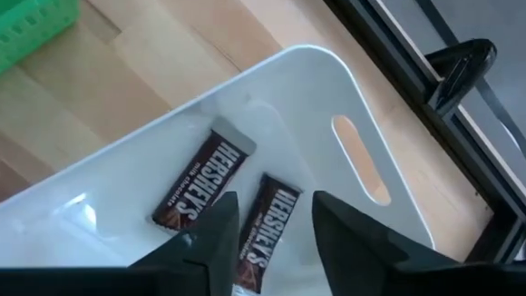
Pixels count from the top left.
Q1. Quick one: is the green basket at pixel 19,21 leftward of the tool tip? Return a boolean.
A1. true

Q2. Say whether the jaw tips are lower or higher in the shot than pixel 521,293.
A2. higher

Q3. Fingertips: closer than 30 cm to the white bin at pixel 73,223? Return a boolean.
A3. true

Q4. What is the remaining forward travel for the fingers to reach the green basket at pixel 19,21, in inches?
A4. 1.5

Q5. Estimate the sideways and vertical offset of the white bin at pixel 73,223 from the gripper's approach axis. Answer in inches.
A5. left: 4.6, down: 1.6

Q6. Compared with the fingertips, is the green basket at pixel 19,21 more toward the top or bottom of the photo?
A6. top

